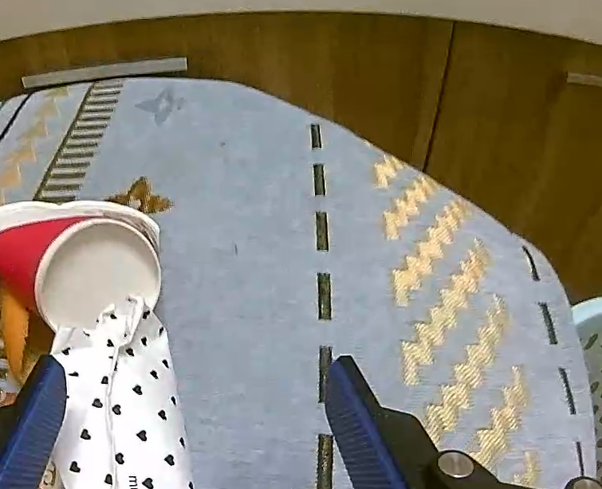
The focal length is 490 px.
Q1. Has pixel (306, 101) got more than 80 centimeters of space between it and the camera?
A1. Nope

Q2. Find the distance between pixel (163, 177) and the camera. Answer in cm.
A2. Pixel (163, 177) sits about 28.2 centimeters away.

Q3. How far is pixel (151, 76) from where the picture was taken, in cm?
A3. Somewhere near 37.2 centimeters.

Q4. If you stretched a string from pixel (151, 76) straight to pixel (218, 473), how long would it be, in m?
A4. Around 0.316 meters, point to point.

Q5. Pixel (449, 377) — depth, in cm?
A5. 20.2 centimeters.

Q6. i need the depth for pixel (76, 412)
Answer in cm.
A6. Looks like 13.0 centimeters.

